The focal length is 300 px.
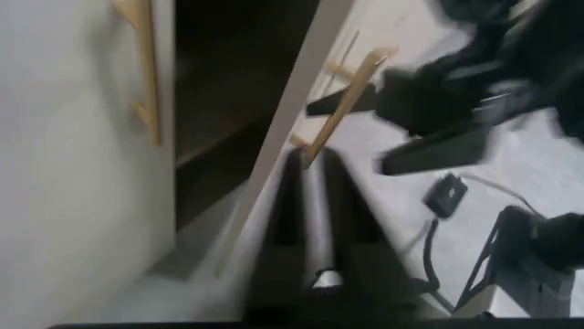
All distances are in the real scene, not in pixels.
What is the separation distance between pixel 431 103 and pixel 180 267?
73.3 centimetres

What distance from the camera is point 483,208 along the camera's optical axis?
131.0 centimetres

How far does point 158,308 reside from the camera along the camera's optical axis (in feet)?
2.265

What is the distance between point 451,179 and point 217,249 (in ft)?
3.414

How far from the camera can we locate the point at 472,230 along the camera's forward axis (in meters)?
1.215

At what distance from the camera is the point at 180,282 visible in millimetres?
738

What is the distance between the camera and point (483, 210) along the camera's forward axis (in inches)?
51.27

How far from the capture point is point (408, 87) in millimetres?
234

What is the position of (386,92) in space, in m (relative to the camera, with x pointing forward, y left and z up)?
(0.250, -0.081, 0.063)

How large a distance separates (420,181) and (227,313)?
944 millimetres

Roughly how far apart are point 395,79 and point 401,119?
35 mm

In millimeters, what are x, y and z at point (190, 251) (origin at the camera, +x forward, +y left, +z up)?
(794, 268, -226)

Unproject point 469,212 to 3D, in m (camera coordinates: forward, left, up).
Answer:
(1.268, -0.767, -0.194)

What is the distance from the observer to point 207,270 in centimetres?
77.3

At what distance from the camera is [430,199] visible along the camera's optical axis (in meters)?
1.221

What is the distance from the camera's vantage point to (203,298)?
728mm

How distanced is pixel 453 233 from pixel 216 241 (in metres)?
0.923
